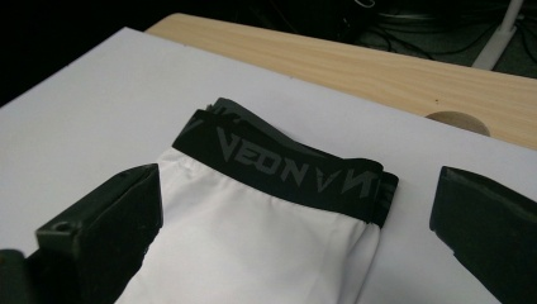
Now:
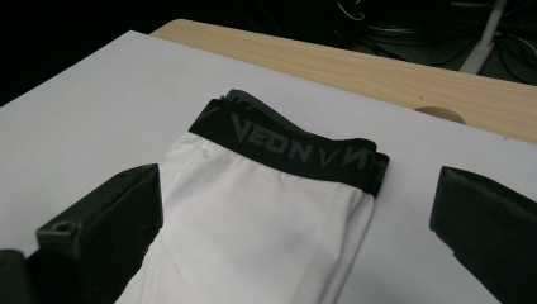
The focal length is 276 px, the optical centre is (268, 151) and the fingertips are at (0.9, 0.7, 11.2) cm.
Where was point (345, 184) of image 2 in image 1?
[344, 215]
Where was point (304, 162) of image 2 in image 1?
[298, 186]
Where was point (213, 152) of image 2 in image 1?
[196, 172]
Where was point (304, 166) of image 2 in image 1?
[298, 190]
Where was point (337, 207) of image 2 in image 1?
[335, 242]
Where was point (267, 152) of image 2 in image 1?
[257, 173]
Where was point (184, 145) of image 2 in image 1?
[166, 162]
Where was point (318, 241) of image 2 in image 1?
[313, 282]
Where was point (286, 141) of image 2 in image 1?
[279, 159]
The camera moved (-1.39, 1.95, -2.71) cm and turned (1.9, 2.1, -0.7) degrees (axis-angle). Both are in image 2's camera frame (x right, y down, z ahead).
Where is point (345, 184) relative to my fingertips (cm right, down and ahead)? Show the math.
Same point in image 1: (344, 215)
Lens distortion: small
With the camera's turn undone = (344, 215) rotated by (-1.9, -2.1, 0.7) degrees = (333, 225)
Shift in y = 225 - 184 = 41 px
Pixels from centre = 225 - 151 = 74 px
Depth = (focal length * move down - pixels from centre * move ahead) / shift = (276 * 1.95 - 74 * (-2.71)) / 41 = (538.2 - (-200.54)) / 41 = 738.74 / 41 = 18.0 cm
Right of the camera = (x - centre x) * depth / focal length = (345 - 268) * 18.0 / 276 = 5.0 cm
Down from the camera = (y - centre y) * depth / focal length = (184 - 151) * 18.0 / 276 = 2.2 cm
Offset = (right, down, depth) - fingertips = (5.0, 2.2, 18.0) - (0.9, 0.7, 11.2) = (4.1, 1.5, 6.8) cm
Between the fingers? no
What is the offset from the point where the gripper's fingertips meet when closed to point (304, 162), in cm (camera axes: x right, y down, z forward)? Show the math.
Same point in image 1: (298, 186)
Lens distortion: small
With the camera's turn undone = (298, 186) rotated by (-1.9, -2.1, 0.7) degrees = (287, 196)
Shift in y = 196 - 162 = 34 px
Pixels from centre = 196 - 151 = 45 px
Depth = (focal length * move down - pixels from centre * move ahead) / shift = (276 * 1.95 - 45 * (-2.71)) / 34 = (538.2 - (-121.95)) / 34 = 660.15 / 34 = 19.4 cm
Right of the camera = (x - centre x) * depth / focal length = (304 - 268) * 19.4 / 276 = 2.5 cm
Down from the camera = (y - centre y) * depth / focal length = (162 - 151) * 19.4 / 276 = 0.8 cm
Offset = (right, down, depth) - fingertips = (2.5, 0.8, 19.4) - (0.9, 0.7, 11.2) = (1.6, 0.1, 8.2) cm
Between the fingers? no
